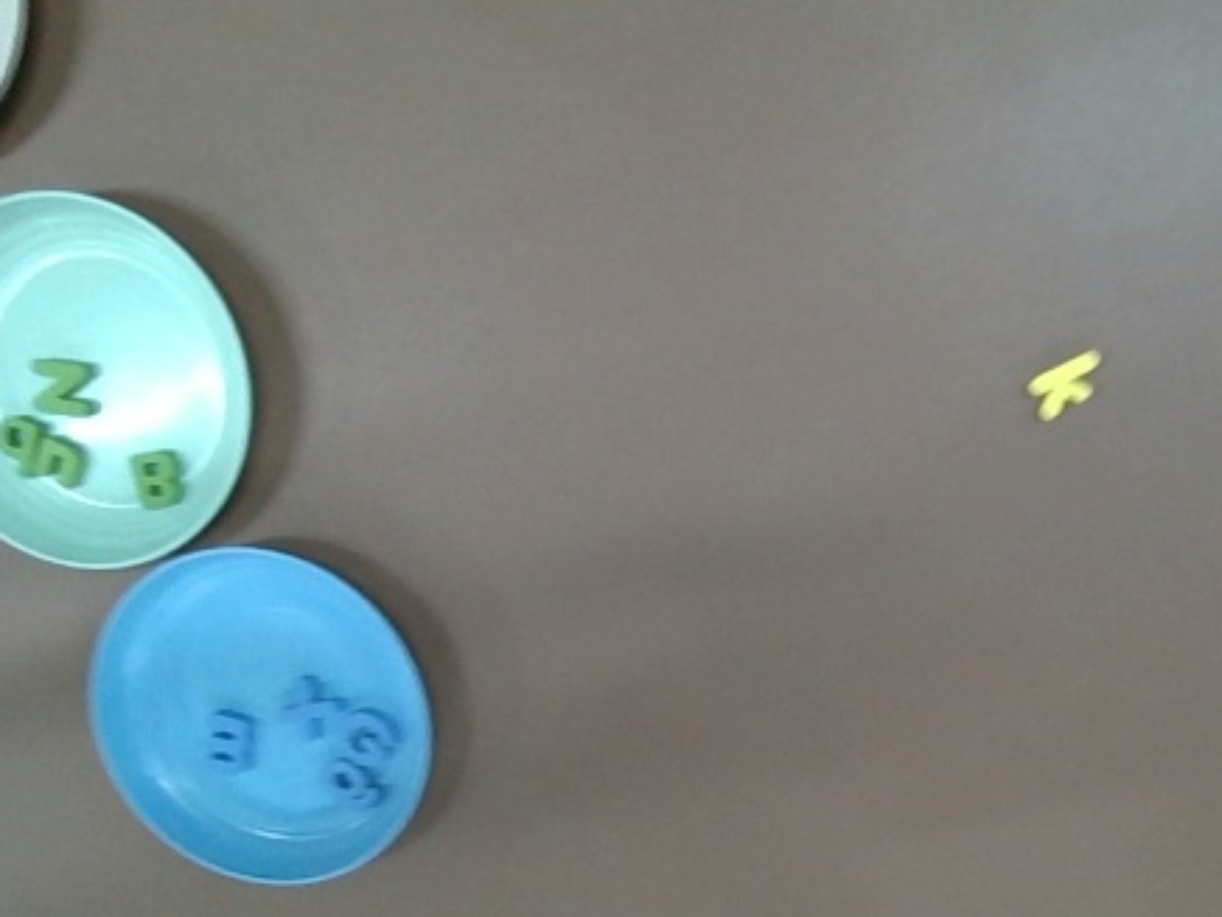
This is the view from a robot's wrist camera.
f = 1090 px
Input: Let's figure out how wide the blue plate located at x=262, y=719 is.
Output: 19.5 centimetres.
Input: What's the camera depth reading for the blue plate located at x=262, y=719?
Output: 62.3 centimetres.
